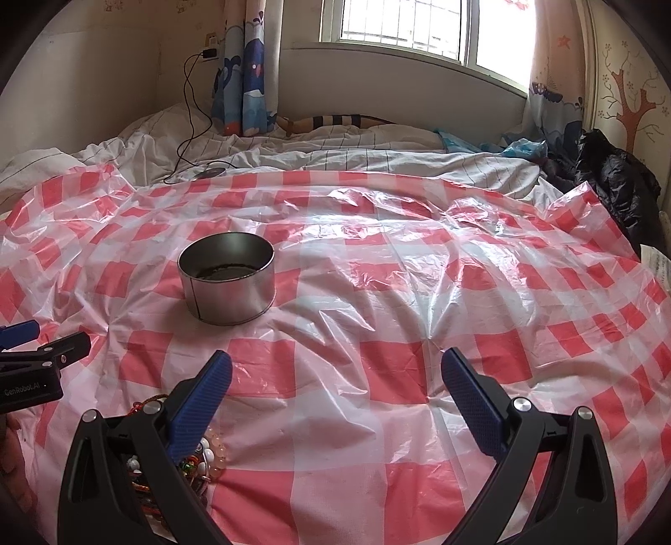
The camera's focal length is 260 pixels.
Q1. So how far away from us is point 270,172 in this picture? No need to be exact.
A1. Roughly 20 in

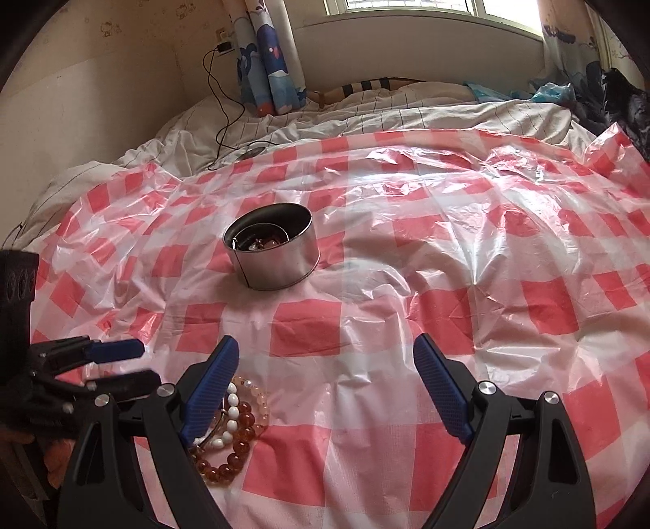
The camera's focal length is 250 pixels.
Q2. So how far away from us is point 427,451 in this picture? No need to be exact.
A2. Roughly 4 in

